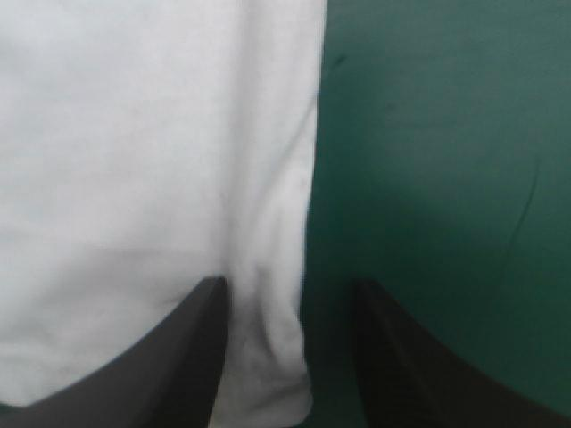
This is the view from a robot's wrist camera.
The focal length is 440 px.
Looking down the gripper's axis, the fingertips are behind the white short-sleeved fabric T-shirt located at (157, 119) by 9 mm.
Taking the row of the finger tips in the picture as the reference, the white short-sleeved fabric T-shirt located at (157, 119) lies above it.
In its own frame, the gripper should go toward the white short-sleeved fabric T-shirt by 34 mm to the left and 51 mm up.
